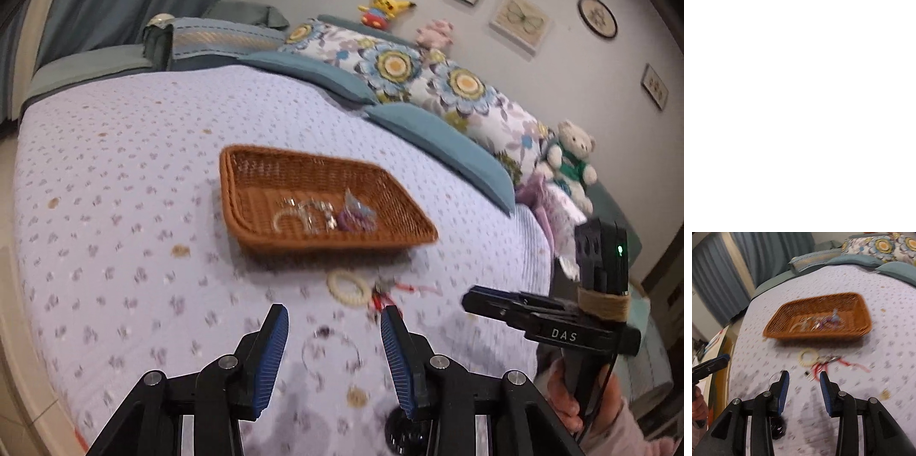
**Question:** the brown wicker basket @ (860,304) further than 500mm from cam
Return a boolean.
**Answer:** false

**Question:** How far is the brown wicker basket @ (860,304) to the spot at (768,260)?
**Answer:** about 2367mm

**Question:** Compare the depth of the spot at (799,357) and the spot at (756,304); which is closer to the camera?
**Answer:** the spot at (799,357)

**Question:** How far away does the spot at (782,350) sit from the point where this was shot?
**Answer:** about 307mm

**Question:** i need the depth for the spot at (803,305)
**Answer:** about 371mm

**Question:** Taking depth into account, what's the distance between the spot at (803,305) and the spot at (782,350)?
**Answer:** about 185mm

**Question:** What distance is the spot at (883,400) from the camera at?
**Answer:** about 128mm

